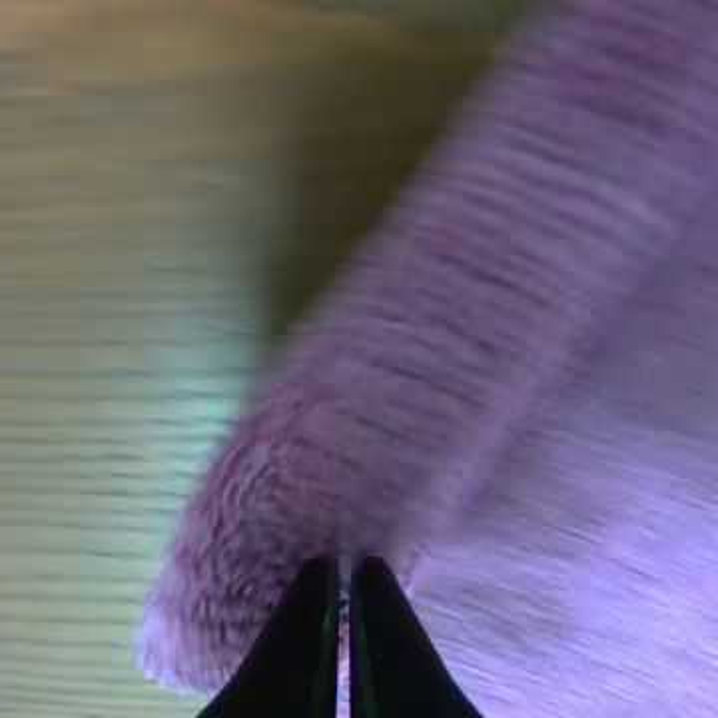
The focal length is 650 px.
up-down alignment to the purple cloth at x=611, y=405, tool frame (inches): 1 up
